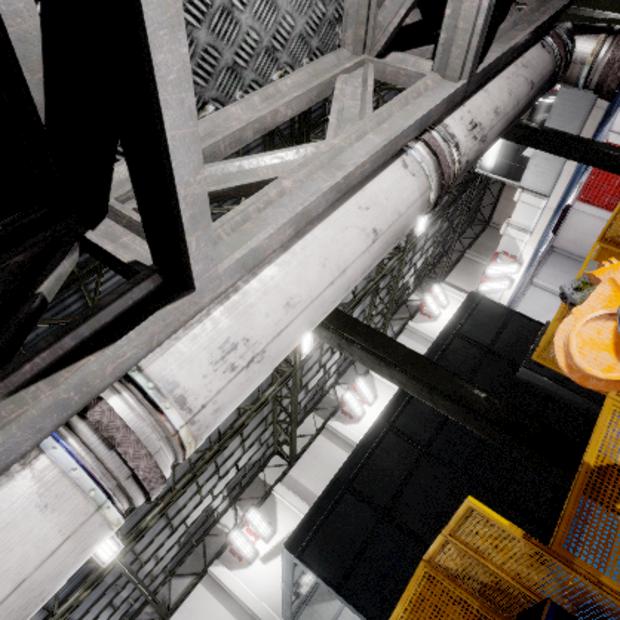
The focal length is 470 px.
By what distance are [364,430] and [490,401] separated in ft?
56.7

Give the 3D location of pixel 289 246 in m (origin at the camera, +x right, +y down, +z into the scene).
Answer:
(-0.08, -0.25, 1.84)

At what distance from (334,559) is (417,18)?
398 inches

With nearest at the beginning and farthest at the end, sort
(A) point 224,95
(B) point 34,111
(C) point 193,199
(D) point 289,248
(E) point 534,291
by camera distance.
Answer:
(C) point 193,199, (B) point 34,111, (D) point 289,248, (A) point 224,95, (E) point 534,291

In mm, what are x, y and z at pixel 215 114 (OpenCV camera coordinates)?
(-455, -932, 2233)

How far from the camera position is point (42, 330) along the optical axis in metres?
8.04

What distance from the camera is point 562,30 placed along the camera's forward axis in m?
3.68

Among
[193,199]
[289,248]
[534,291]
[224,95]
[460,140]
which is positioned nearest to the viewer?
[193,199]

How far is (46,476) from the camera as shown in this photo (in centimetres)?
121

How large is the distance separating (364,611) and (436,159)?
32.6 feet

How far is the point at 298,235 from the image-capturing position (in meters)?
1.88

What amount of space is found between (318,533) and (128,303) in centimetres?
1046

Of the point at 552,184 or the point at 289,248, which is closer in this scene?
the point at 289,248

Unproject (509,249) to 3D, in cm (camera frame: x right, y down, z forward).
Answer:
(867, -265, 2145)

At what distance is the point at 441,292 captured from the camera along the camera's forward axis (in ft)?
94.3

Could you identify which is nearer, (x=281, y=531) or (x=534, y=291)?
(x=281, y=531)

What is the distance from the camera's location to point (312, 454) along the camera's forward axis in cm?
2218

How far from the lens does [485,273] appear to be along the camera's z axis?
21434 mm

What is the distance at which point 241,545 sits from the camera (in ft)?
61.5

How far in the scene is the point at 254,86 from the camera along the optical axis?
241 centimetres

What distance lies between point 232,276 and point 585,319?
5.52 feet

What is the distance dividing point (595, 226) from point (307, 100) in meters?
33.3

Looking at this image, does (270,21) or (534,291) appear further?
(534,291)
